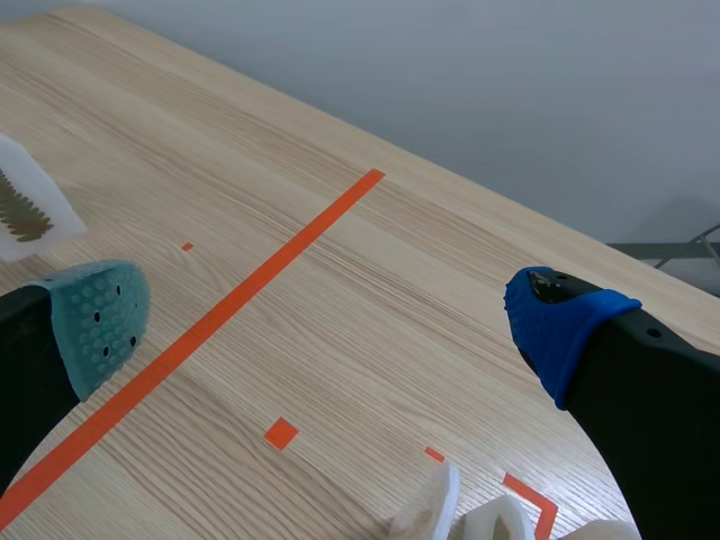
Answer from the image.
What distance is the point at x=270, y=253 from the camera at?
About 0.454 meters

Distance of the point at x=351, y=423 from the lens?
About 0.353 meters

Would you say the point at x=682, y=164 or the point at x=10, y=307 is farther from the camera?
The point at x=682, y=164

